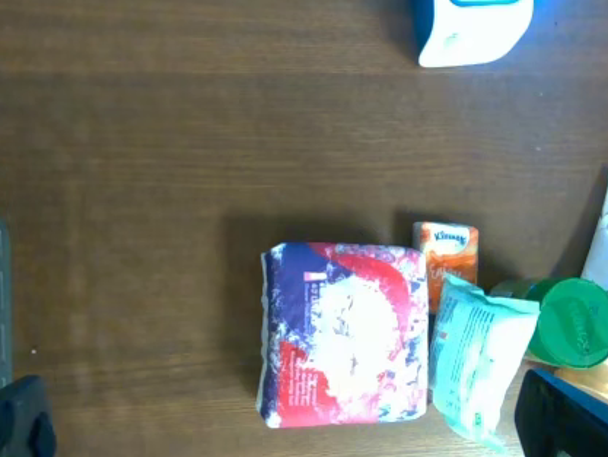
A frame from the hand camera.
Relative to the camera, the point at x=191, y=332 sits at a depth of 0.39 m.
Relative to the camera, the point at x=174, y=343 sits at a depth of 0.38 m.
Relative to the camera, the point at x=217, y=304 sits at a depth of 0.39 m.
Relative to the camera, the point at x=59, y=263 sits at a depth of 0.38 m.
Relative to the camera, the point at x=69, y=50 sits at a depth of 0.40 m.
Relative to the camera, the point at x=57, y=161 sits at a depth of 0.39 m.
